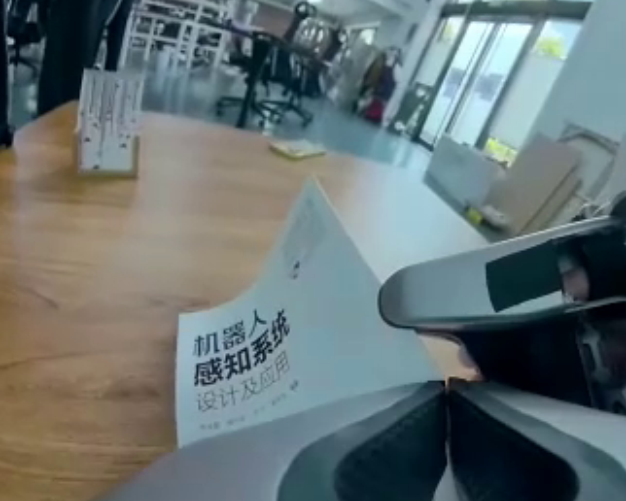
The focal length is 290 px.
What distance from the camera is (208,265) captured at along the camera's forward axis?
0.34m

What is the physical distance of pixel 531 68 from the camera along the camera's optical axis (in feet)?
7.96

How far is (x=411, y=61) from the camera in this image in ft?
14.27

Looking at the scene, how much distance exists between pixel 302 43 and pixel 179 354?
173.3 cm

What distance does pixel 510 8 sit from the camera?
2.61m

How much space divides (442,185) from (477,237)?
252.4 cm

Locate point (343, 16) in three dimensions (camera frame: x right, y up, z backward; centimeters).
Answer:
(20.7, 439.8, -481.6)

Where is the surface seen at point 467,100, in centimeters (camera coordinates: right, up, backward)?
(201.1, 217.4, -344.5)

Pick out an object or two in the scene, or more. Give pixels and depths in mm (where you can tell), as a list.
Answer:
- small card stand (105, 121)
- cover (247, 348): 245 mm

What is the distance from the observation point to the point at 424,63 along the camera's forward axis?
4.26 m

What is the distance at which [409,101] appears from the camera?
177.28 inches

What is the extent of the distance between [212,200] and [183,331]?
0.25 metres

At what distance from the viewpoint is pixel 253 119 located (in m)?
2.65

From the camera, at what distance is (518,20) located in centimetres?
252.7

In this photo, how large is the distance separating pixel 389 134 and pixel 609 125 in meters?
3.21

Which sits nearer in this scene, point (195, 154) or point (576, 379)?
point (576, 379)

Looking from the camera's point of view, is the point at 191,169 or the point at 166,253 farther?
the point at 191,169

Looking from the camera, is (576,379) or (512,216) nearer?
(576,379)
